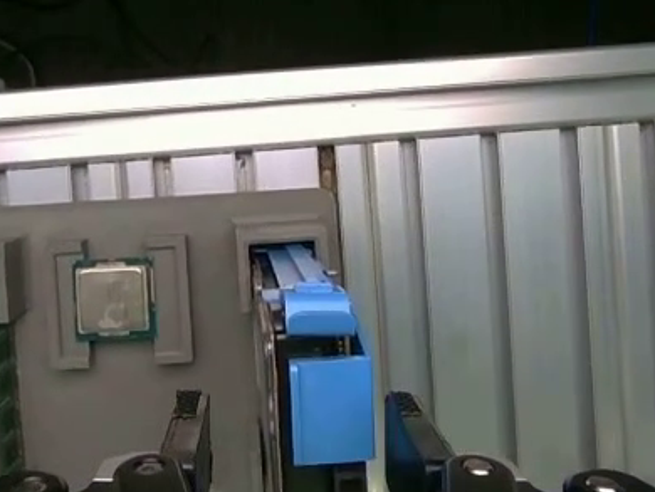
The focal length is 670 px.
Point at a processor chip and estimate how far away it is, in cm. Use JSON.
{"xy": [113, 291], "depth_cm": 30.1}
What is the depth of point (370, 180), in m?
0.325
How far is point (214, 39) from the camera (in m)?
1.146
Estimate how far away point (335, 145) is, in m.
0.324
